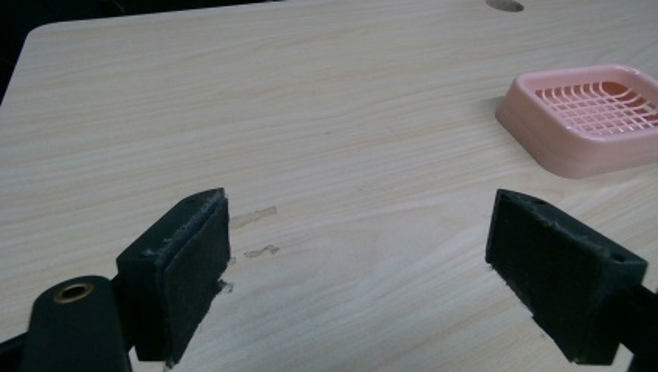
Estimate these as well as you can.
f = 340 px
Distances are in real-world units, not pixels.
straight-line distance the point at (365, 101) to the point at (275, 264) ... 16 centimetres
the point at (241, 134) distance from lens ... 25 centimetres
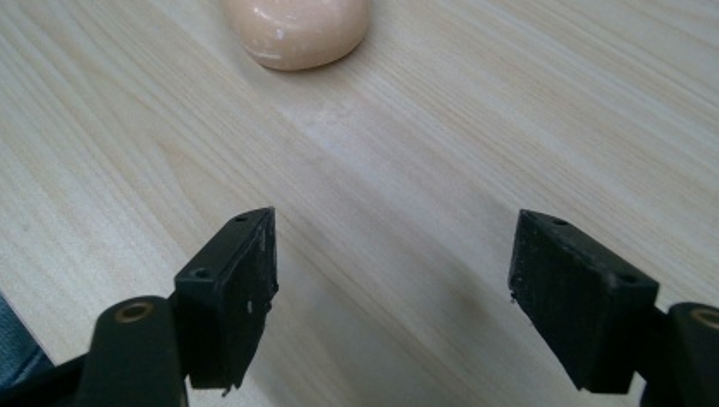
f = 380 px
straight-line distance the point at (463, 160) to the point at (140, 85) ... 13 centimetres
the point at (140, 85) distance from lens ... 15 centimetres
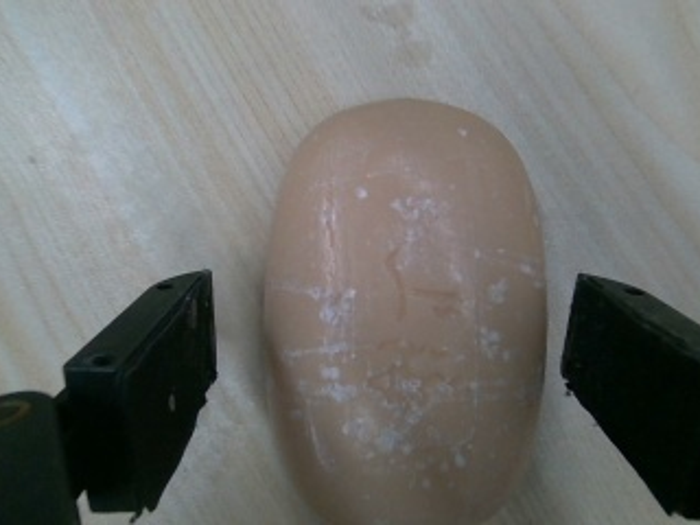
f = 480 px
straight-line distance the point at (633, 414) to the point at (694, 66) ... 9 centimetres
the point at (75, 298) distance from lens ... 11 centimetres
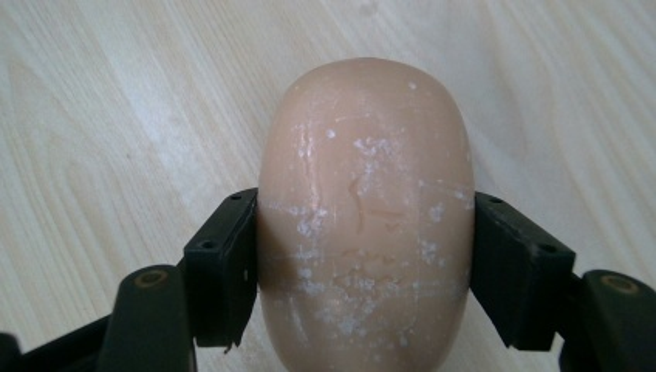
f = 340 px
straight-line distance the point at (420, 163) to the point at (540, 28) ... 12 centimetres
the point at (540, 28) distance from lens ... 14 centimetres
